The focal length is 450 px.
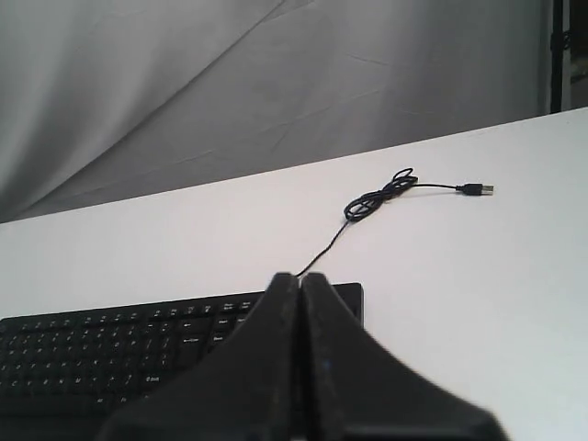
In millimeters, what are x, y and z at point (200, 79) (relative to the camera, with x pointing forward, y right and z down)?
(1054, -215, -282)

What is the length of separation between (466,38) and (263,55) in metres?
0.434

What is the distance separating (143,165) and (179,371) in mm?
888

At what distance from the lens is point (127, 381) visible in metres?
0.409

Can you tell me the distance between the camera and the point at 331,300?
98 mm

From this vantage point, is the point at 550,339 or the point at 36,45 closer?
the point at 550,339

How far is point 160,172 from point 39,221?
448 mm

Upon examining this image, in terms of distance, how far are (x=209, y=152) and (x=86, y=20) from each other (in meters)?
0.393

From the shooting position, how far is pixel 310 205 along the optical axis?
0.589 metres

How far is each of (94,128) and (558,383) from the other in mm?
1120

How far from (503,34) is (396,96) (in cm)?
24.6

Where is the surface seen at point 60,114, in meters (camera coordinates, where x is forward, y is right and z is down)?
(1.130, -0.576, -0.215)

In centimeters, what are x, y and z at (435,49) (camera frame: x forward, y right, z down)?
(97.7, 30.4, -32.6)

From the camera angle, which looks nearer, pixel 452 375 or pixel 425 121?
pixel 452 375

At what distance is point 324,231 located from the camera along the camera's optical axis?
0.535 metres

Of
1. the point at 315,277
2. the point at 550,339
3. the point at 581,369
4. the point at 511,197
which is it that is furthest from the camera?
the point at 511,197

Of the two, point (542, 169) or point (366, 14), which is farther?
point (366, 14)

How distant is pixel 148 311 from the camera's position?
477 mm

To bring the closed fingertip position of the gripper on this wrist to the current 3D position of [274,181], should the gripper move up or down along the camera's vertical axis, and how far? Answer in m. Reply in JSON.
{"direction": "up", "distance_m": 0.063}

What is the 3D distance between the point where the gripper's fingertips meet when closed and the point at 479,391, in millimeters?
270

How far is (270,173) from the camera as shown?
0.693 m

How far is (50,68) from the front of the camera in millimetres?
1062

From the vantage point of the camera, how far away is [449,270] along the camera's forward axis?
1.415 feet

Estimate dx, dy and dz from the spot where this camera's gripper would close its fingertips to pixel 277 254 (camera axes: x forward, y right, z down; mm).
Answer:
(405, -21, 29)

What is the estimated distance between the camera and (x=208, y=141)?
1.146 metres

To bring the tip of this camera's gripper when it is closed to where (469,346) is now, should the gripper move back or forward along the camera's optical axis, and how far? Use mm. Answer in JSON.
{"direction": "forward", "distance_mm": 242}

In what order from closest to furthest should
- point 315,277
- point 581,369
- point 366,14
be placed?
point 315,277 < point 581,369 < point 366,14
